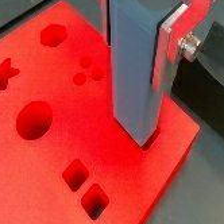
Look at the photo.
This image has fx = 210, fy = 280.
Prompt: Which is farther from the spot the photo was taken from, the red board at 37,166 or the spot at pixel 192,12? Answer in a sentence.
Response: Of the red board at 37,166 and the spot at pixel 192,12, the camera is farther from the red board at 37,166.

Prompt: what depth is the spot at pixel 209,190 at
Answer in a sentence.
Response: Looking through the camera, the spot at pixel 209,190 is about 22.9 cm away.

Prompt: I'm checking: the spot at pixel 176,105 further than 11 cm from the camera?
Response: Yes.

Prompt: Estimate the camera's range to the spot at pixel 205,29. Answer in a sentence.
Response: The distance between the lens and the spot at pixel 205,29 is 34.9 cm.

